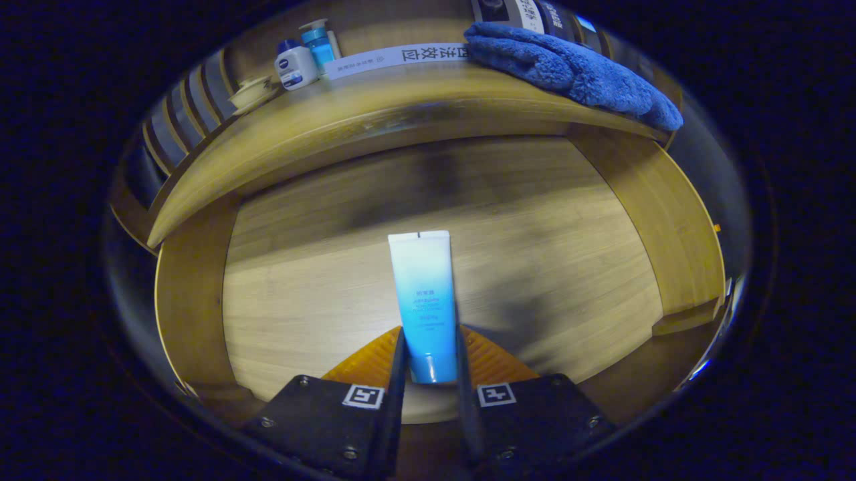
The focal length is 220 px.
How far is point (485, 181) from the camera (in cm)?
19.8
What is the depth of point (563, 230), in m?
0.171
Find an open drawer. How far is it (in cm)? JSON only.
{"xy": [535, 220], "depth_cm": 17.7}
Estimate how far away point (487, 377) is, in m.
0.077
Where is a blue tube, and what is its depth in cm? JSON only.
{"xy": [422, 294], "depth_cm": 13.0}
